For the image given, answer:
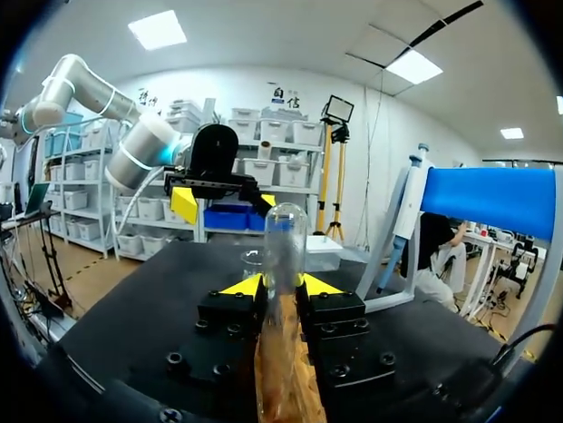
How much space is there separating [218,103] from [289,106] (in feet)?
3.011

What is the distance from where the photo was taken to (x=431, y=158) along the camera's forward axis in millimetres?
2573

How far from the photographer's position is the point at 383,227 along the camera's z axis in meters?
0.286

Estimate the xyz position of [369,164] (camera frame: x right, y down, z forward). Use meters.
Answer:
(1.227, -0.647, 2.415)

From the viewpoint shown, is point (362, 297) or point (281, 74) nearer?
point (362, 297)

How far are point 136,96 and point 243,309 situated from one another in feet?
10.880

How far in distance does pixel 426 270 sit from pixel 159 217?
2.439 meters

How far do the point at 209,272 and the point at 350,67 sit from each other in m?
2.754

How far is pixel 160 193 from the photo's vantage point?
2052 mm

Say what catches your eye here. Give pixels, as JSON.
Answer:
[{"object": "clear test tube", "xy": [286, 242]}]

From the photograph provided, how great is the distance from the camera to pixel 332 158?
2.264 meters

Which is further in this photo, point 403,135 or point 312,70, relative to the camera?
point 403,135

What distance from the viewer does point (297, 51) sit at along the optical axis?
1712mm

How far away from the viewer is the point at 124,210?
5.463 feet

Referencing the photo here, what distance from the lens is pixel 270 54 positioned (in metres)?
1.801

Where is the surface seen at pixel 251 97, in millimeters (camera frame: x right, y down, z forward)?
(-387, -1453, 2119)

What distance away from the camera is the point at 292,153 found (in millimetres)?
1899

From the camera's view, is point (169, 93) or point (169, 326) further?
point (169, 93)
